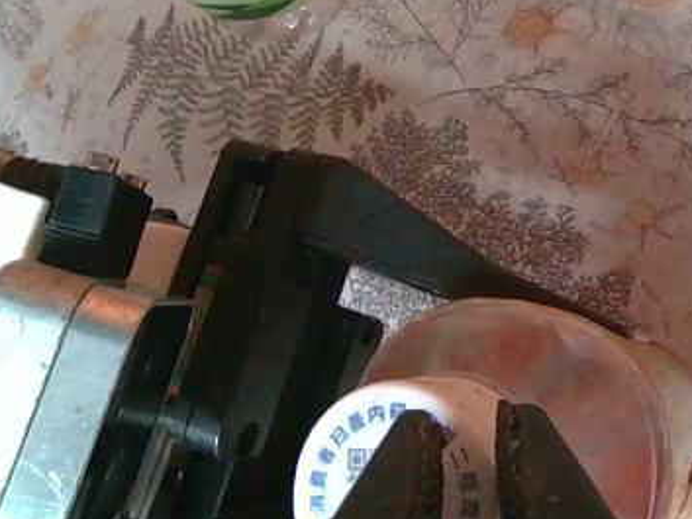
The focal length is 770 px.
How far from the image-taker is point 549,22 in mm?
298

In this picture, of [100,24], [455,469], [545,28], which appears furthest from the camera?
[100,24]

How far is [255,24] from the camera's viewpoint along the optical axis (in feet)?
1.206

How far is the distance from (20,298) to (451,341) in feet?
0.243

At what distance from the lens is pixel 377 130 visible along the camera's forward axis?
1.075 ft

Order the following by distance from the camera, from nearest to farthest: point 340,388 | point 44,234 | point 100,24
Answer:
1. point 44,234
2. point 340,388
3. point 100,24

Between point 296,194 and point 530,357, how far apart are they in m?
0.066

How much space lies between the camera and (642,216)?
0.271 m

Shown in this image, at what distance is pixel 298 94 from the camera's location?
1.146 feet

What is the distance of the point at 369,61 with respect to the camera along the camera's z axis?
335 millimetres

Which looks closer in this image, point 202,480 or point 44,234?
point 44,234

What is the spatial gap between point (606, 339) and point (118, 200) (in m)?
0.088

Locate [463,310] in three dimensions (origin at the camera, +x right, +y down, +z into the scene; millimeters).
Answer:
(23, 10, 150)

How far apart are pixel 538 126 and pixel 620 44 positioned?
0.046 metres

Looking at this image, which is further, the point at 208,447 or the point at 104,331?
the point at 208,447

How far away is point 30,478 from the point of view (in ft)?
0.377

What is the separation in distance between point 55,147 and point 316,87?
0.499 feet

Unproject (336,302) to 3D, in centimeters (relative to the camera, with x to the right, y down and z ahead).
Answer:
(-0.2, 1.1, 21.2)

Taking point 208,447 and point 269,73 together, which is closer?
point 208,447

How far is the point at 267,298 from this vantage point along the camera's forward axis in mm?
174

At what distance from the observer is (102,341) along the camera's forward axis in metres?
0.116

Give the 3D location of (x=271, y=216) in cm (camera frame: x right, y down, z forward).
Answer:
(-1.6, -1.0, 17.8)

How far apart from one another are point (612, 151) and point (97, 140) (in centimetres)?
25.7
